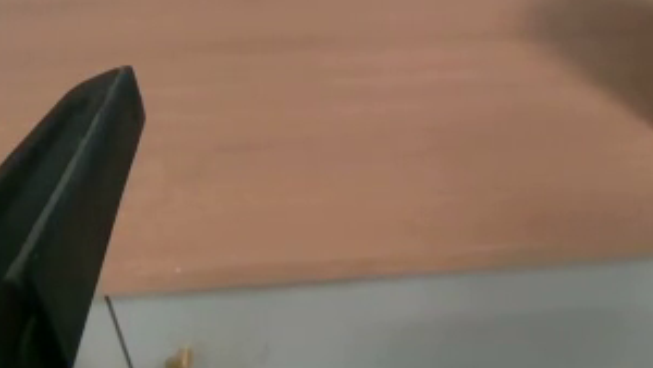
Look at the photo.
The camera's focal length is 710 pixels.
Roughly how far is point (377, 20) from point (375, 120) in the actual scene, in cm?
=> 14.8
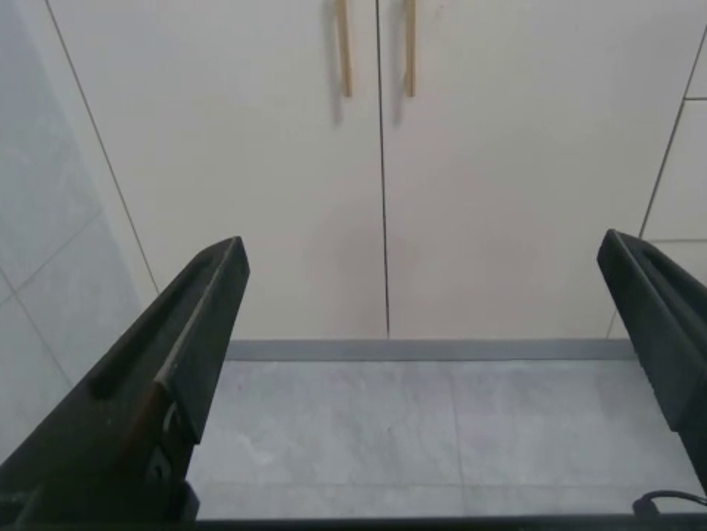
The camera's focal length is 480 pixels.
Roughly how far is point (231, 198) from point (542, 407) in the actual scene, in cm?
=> 67.7
